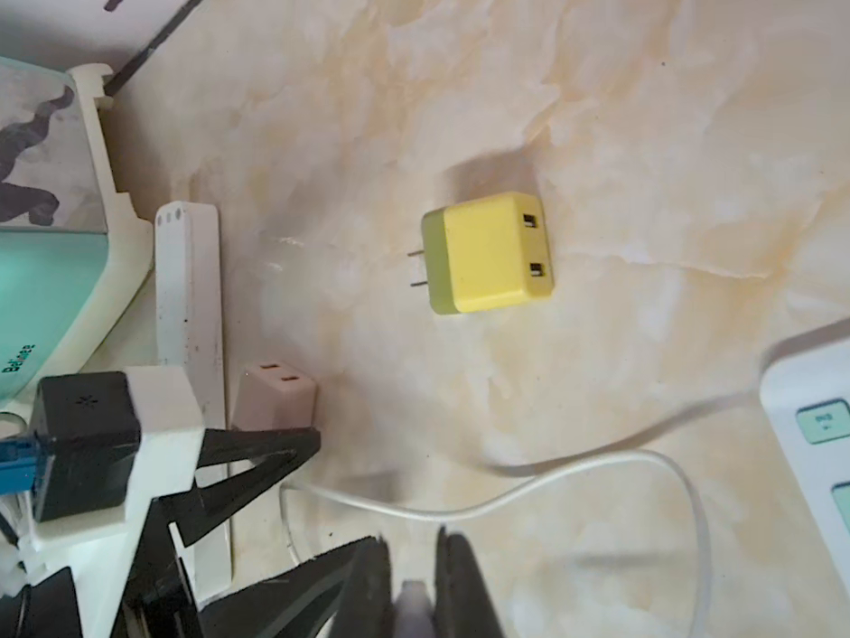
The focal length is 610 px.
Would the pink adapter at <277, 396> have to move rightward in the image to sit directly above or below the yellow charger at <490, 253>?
yes

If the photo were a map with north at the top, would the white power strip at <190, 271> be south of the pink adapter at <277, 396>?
no

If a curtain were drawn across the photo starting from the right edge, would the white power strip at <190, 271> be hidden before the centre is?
no

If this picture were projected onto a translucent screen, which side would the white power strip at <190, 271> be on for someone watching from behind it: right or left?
right

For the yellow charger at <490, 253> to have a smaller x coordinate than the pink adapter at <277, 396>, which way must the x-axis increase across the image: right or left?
left

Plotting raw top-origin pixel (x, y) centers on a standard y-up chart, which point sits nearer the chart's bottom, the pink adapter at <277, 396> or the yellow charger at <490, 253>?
the yellow charger

